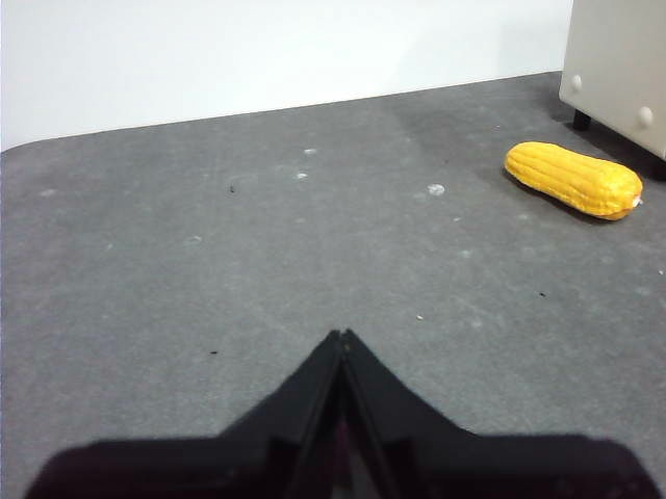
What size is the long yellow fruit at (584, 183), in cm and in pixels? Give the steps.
Actual span: about 12.4 cm
Edges: (505, 159), (639, 200)
Span in the image = sqrt((639 - 505)^2 + (200 - 159)^2) = 140 px
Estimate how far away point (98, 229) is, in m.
0.45
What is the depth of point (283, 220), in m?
0.43
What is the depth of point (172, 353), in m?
0.30
